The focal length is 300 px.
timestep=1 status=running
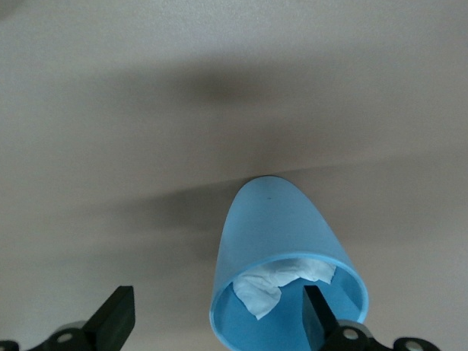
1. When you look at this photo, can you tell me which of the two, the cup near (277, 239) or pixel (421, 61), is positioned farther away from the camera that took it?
Pixel (421, 61).
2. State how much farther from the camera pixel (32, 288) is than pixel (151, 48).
~8.7 cm.
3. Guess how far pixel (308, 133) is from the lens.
~21.0 cm.
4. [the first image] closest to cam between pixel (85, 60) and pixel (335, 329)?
Pixel (335, 329).
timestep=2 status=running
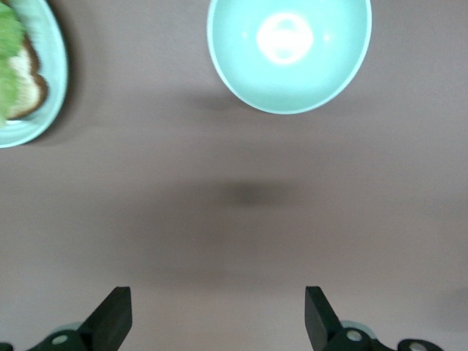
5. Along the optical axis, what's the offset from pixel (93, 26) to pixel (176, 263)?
~9.7 cm.
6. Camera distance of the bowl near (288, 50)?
~29.0 cm.
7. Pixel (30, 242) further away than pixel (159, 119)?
Yes.
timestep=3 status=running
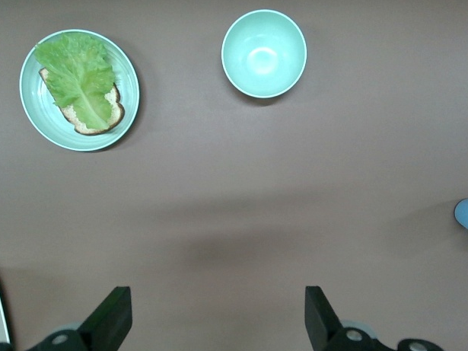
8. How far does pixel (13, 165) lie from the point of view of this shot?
~53.8 cm.
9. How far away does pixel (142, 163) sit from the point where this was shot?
~53.9 cm.
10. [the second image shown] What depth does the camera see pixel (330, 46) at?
~27.5 cm.
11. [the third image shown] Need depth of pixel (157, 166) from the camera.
~54.0 cm.
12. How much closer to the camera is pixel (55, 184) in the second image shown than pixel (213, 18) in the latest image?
14.4 cm.
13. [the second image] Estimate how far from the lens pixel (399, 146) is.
~32.6 cm.
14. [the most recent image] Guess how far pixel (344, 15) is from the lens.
~50.9 cm.
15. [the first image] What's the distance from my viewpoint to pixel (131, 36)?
~18.1 cm.
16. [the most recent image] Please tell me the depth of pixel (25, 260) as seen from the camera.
~56.1 cm.
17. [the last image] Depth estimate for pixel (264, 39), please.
~49.9 cm.
